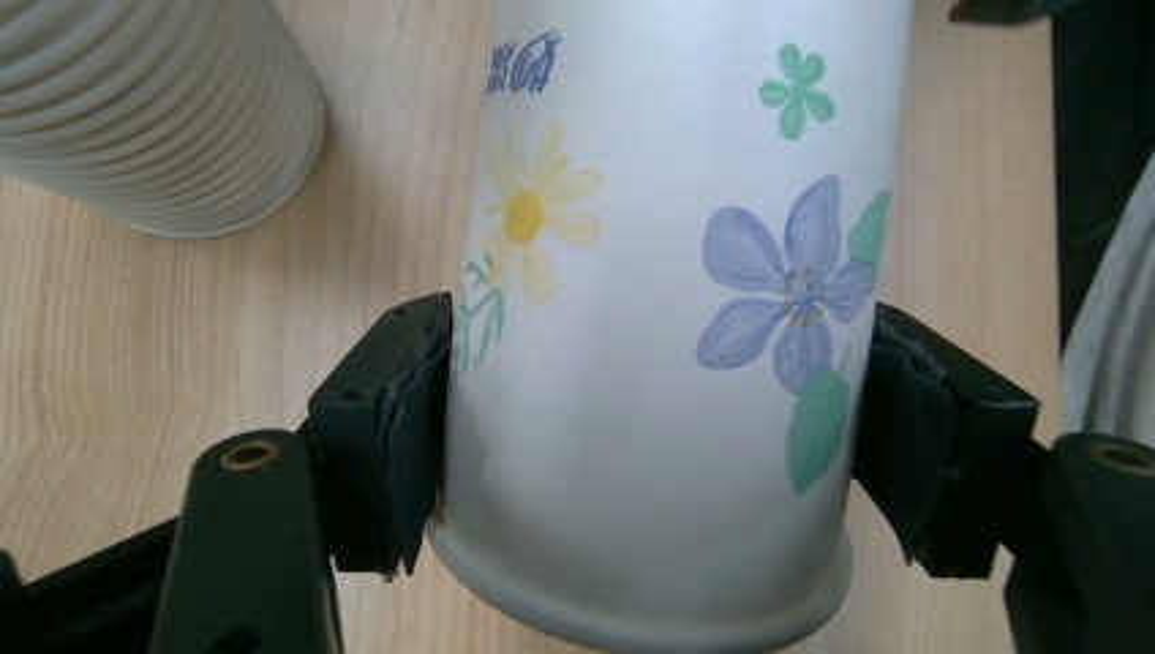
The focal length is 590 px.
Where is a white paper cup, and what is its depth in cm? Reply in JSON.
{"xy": [679, 197], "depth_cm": 5.5}
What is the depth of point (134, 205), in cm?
14.2
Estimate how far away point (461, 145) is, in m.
0.180
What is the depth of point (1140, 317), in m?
0.192
